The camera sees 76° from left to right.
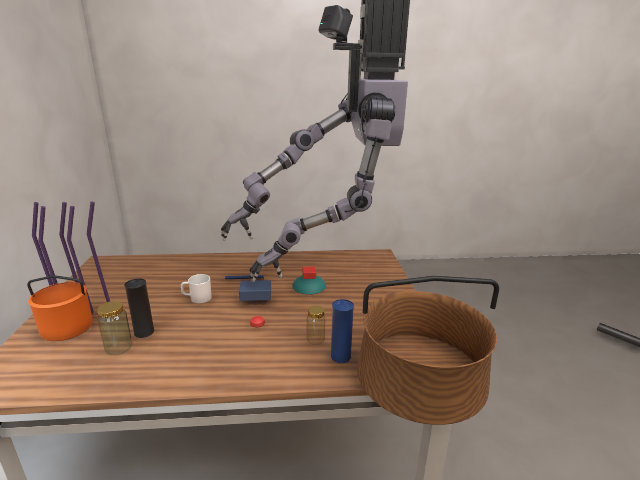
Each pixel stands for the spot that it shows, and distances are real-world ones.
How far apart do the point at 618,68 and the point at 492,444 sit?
3264mm

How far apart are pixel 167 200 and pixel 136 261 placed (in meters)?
1.560

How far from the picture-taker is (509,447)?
2004mm

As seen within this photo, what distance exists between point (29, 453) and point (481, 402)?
2.066 meters

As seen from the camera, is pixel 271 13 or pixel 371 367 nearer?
pixel 371 367

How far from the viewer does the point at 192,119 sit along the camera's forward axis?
3285 mm

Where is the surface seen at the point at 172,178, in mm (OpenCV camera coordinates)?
(-1249, -521, 3456)

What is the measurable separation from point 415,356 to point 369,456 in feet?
2.711

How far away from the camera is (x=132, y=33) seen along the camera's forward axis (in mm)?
3014

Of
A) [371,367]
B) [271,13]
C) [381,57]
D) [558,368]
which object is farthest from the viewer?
[271,13]

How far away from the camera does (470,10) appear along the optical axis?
123.95 inches

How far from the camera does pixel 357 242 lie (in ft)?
12.593

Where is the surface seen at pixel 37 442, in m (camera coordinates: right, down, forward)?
(-1.380, 0.989, 1.993)

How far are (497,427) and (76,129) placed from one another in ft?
10.485

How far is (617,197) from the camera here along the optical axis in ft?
12.756

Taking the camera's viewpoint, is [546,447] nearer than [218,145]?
Yes

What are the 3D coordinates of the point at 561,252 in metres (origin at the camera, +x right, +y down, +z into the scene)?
(2.412, 0.125, 4.075)

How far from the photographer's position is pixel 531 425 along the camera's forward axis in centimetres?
213.0

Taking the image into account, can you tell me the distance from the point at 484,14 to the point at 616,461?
3.064m

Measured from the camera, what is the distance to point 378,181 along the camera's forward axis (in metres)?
3.622

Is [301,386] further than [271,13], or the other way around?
[271,13]

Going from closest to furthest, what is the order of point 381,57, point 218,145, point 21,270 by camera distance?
point 381,57 → point 21,270 → point 218,145

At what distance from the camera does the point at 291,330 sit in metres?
1.558
